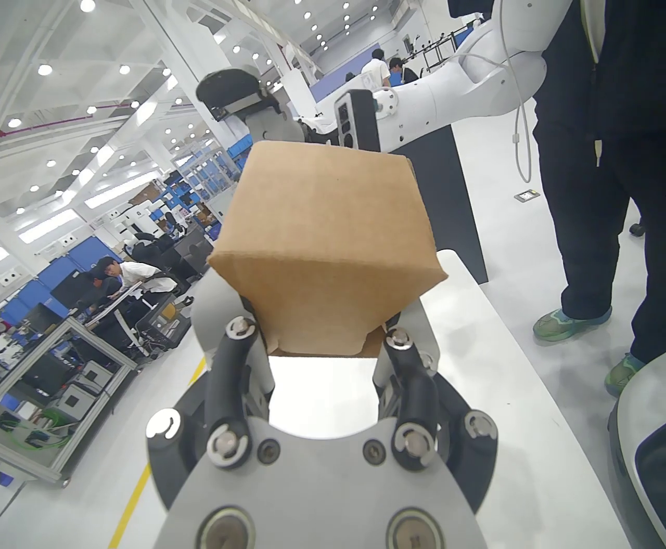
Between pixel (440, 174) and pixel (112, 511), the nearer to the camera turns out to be pixel (440, 174).
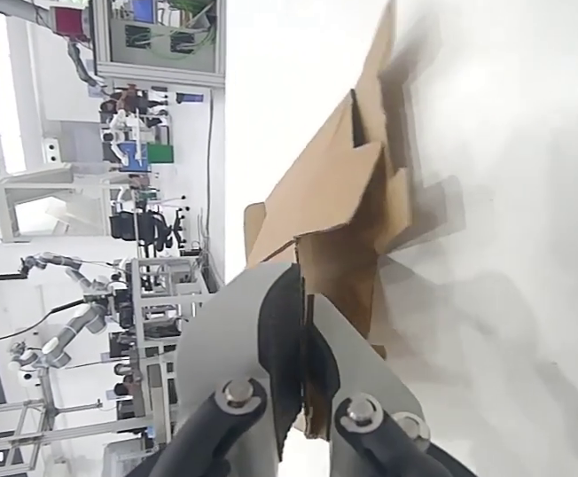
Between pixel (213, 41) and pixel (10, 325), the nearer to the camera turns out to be pixel (213, 41).
